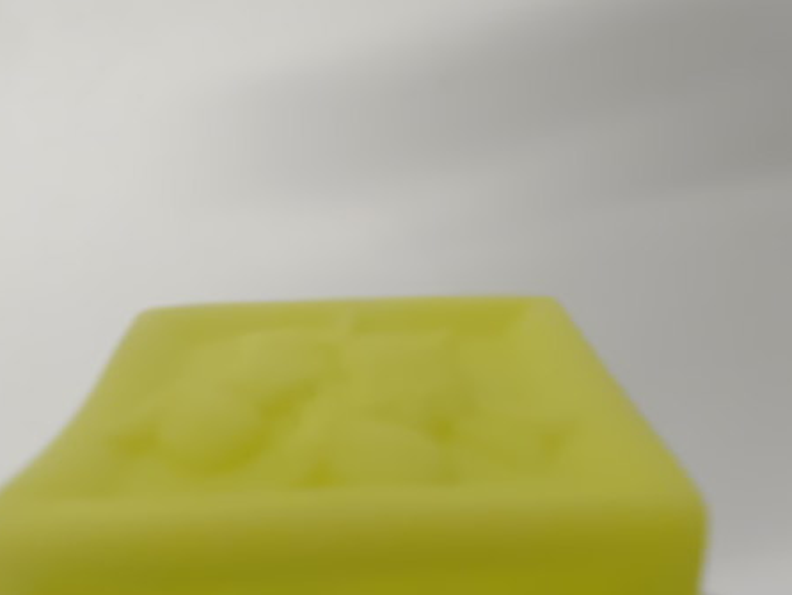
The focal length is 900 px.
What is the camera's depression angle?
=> 74°
